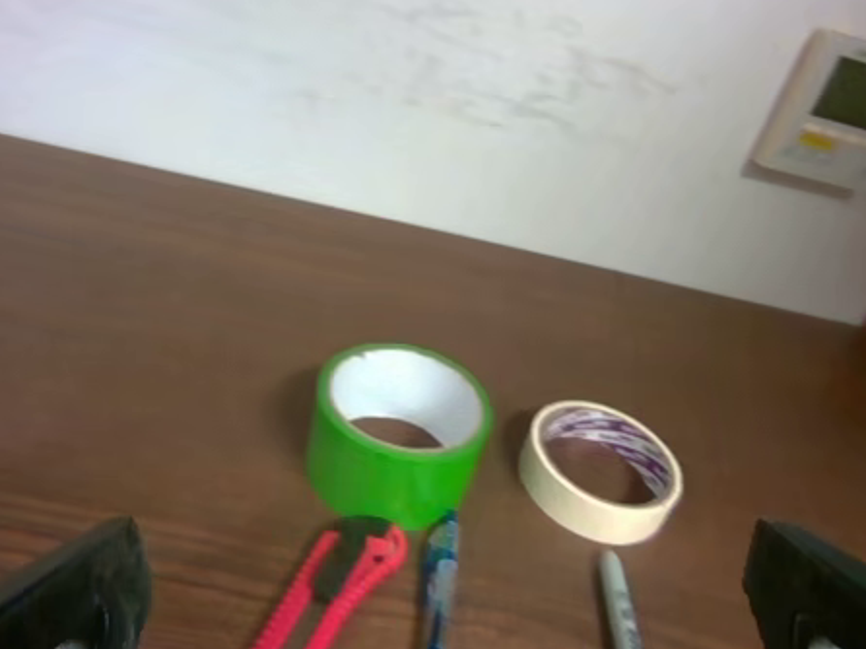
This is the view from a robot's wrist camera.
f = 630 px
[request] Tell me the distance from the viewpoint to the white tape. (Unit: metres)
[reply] 0.329 m
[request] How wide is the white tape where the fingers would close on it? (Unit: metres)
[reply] 0.085 m
